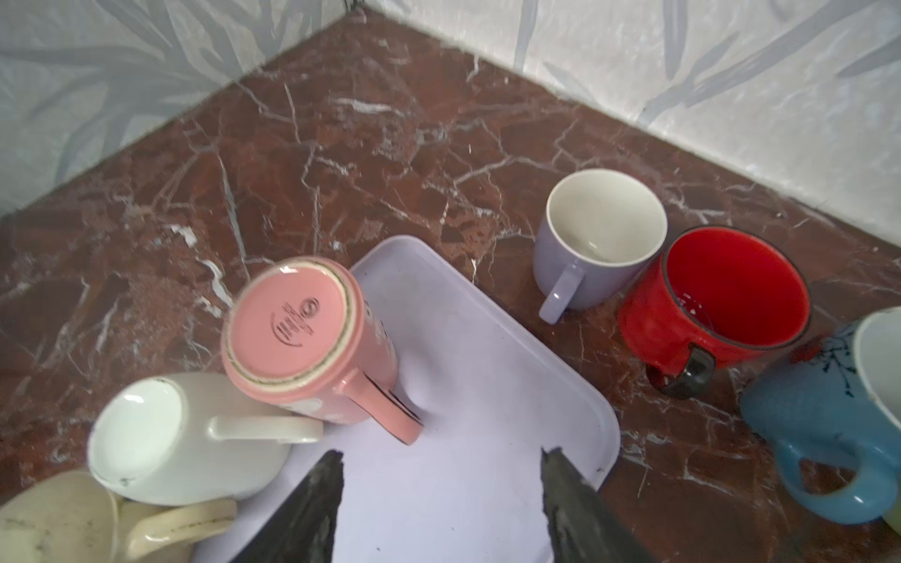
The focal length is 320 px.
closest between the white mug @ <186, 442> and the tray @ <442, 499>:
white mug
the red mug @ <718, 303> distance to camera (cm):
26.2
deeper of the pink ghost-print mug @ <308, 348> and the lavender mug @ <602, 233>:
lavender mug
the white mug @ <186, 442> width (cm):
7.5
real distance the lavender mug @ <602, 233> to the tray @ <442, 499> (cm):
24.6
